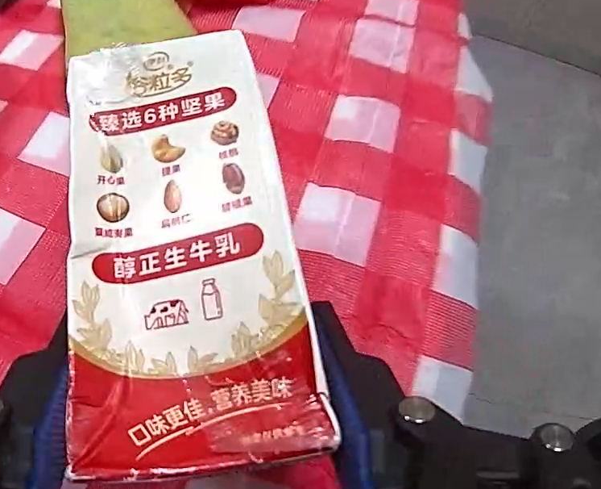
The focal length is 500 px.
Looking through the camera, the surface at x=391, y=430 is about 8 cm away.
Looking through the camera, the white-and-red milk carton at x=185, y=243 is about 10 cm away.
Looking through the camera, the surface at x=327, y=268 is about 18 cm away.
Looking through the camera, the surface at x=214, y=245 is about 10 cm away.
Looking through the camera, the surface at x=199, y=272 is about 10 cm away.
